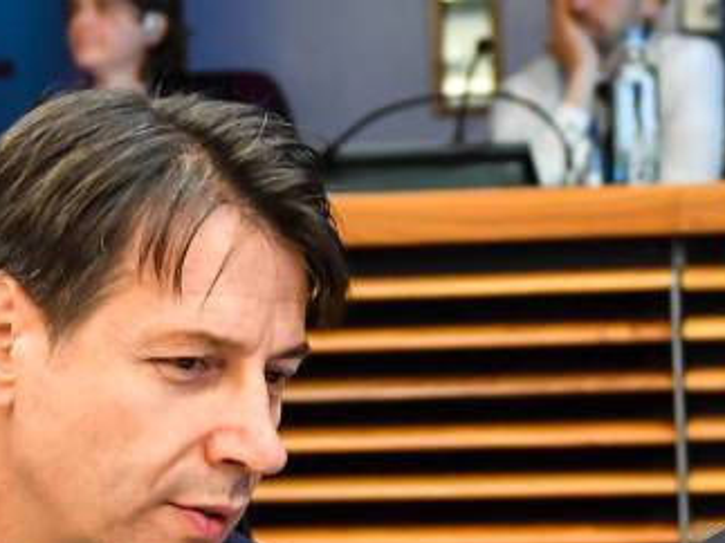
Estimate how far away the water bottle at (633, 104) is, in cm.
316.4
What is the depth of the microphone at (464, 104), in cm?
569.9
